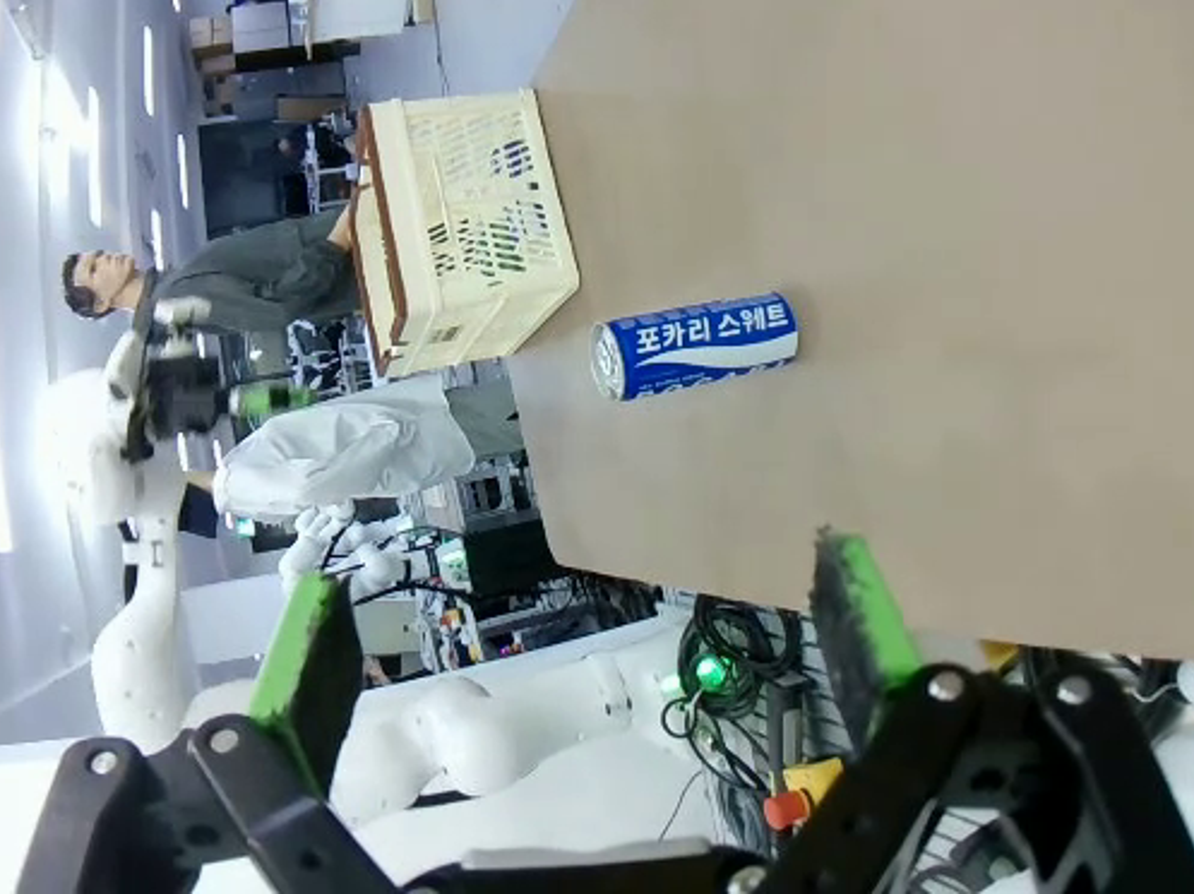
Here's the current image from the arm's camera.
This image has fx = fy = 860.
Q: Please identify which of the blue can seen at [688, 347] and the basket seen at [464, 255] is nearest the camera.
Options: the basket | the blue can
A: the blue can
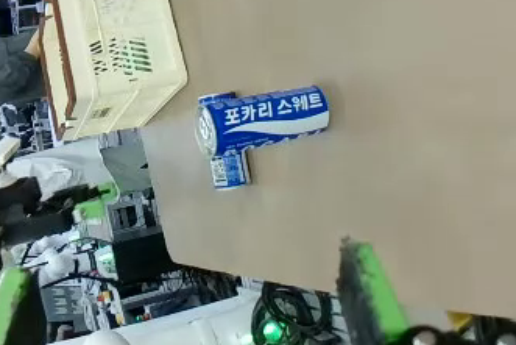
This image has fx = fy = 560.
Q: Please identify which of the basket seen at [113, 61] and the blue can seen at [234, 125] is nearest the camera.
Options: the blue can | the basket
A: the blue can
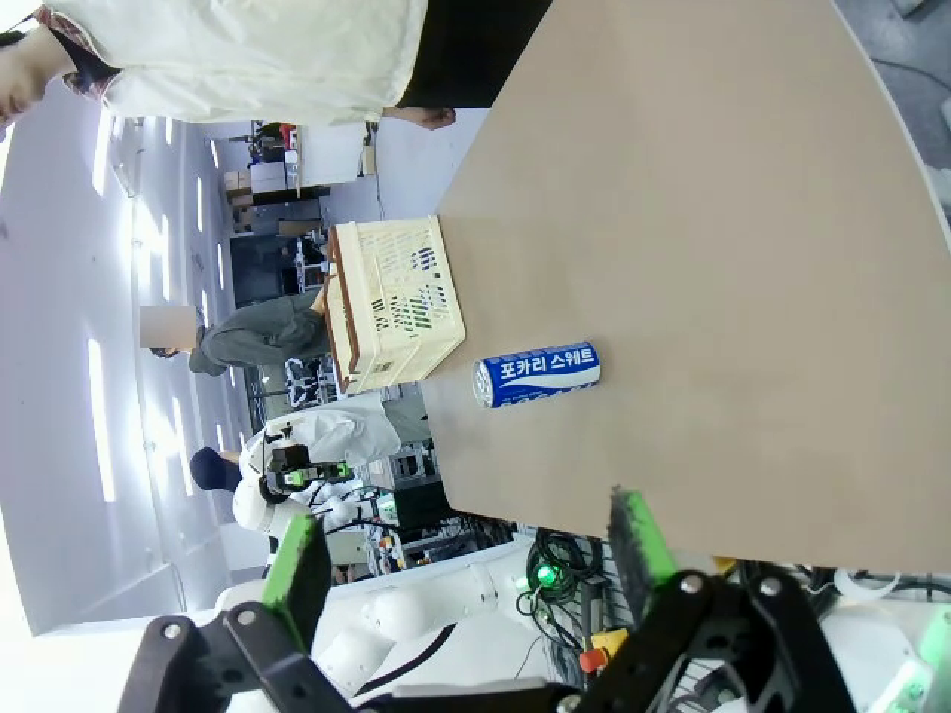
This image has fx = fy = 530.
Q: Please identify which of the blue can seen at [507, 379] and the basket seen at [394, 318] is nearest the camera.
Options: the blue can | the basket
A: the blue can
